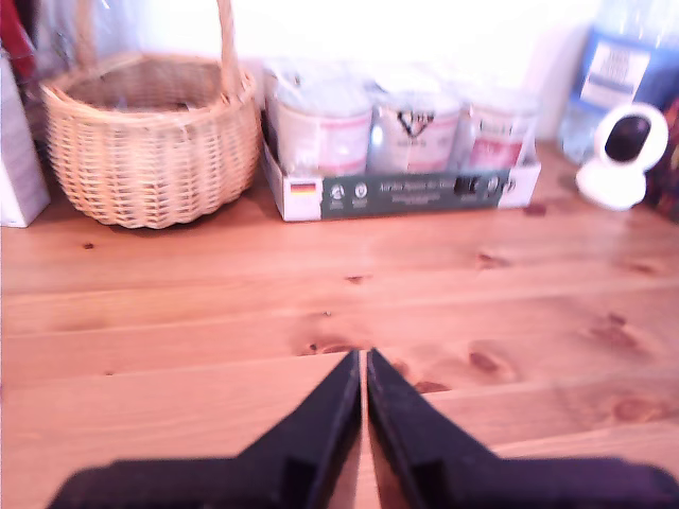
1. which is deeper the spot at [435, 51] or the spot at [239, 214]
the spot at [435, 51]
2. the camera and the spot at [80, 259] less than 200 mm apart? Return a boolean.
false
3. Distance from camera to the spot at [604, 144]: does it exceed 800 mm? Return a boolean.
false
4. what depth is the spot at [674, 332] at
around 421 mm
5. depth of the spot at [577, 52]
around 701 mm
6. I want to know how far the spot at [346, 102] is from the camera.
around 468 mm
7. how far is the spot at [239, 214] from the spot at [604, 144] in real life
around 439 mm
